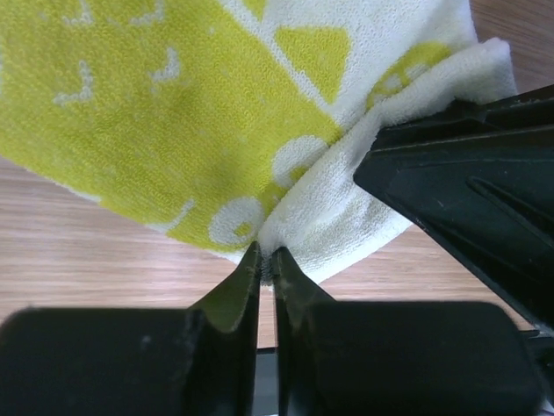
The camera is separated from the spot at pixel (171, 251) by 0.16 m.
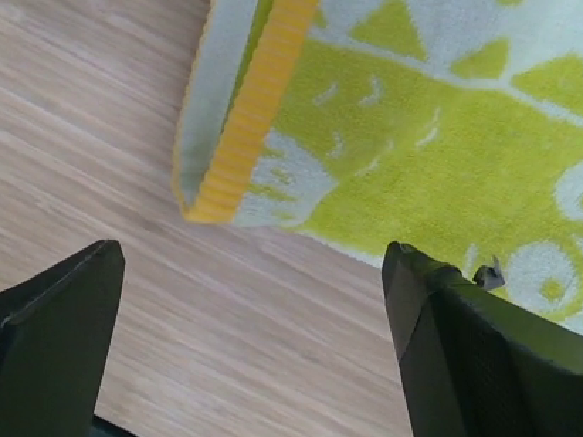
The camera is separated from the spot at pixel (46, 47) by 0.21 m.
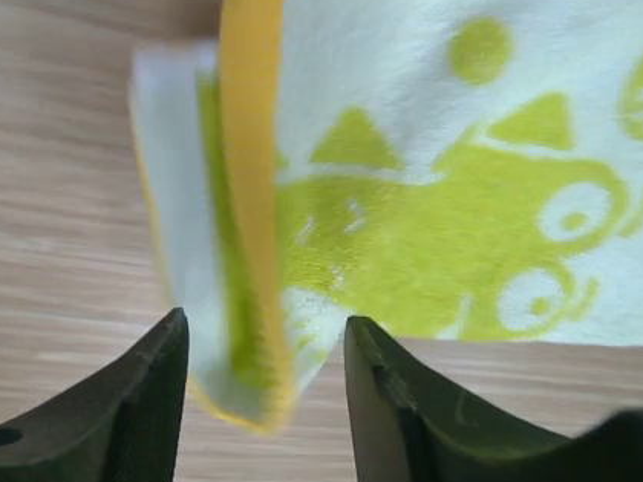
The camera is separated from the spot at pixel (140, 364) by 0.10 m.
